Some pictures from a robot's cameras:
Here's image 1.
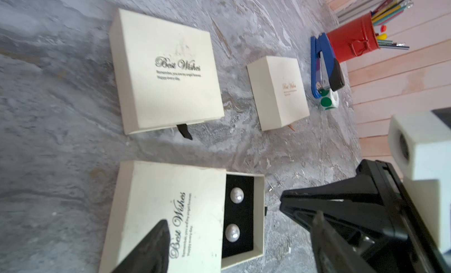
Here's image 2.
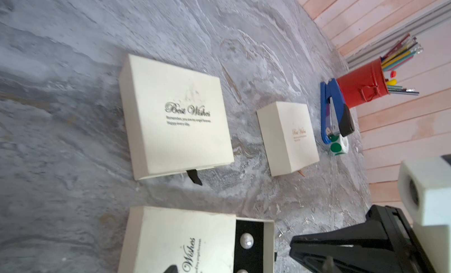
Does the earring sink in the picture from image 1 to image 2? yes
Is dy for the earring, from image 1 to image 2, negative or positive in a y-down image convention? positive
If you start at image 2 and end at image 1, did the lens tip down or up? down
